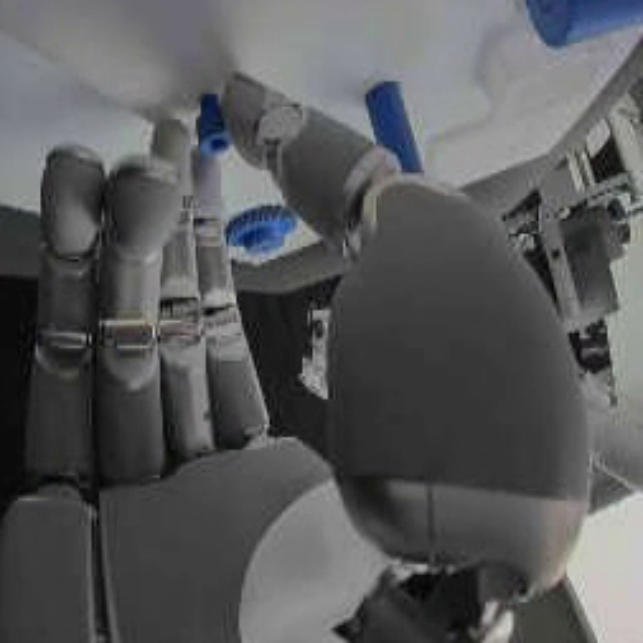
Could you estimate how far the point at (110, 148) is from the camera?
1) 12.3 cm
2) 26.5 cm
1

Report the depth value at the point at (542, 222).
1) 158.8 cm
2) 113.2 cm
2

Estimate depth: the point at (440, 77).
1) 23.8 cm
2) 8.8 cm
3) 5.3 cm
4) 14.4 cm
4

How far is it from the point at (440, 77) over to the point at (202, 204)?
1) 48.6 cm
2) 24.5 cm
3) 12.4 cm
4) 6.3 cm
3

